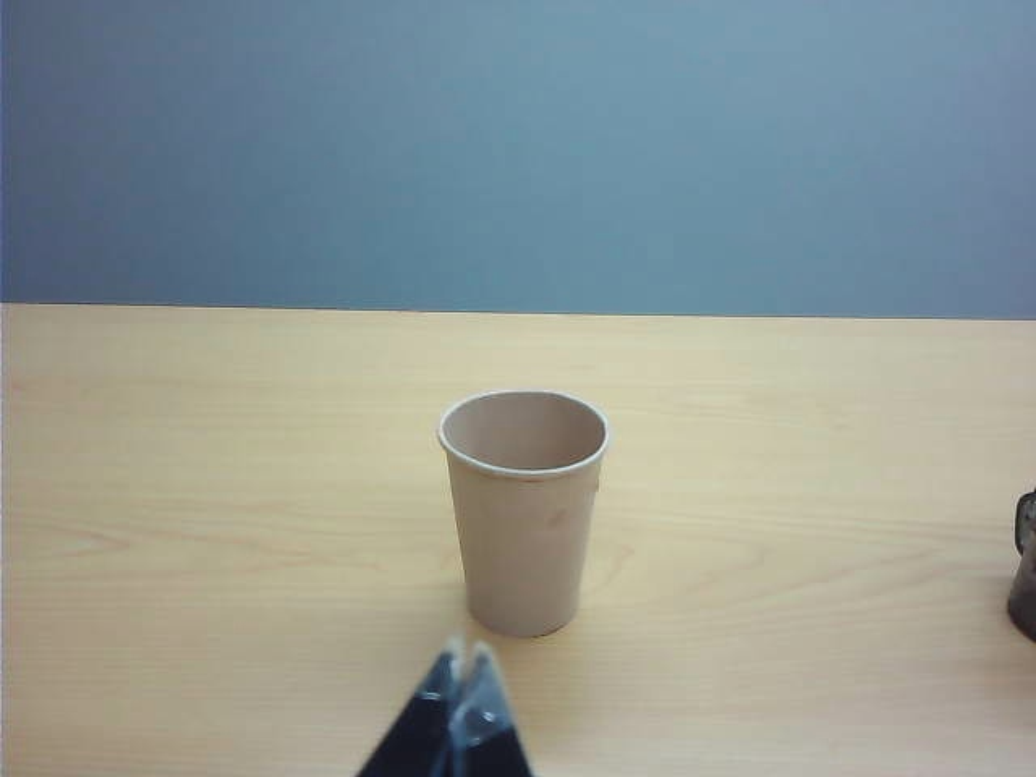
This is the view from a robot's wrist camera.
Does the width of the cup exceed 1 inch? yes
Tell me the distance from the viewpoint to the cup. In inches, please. roughly 11.3 inches
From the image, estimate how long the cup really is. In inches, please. roughly 4.3 inches
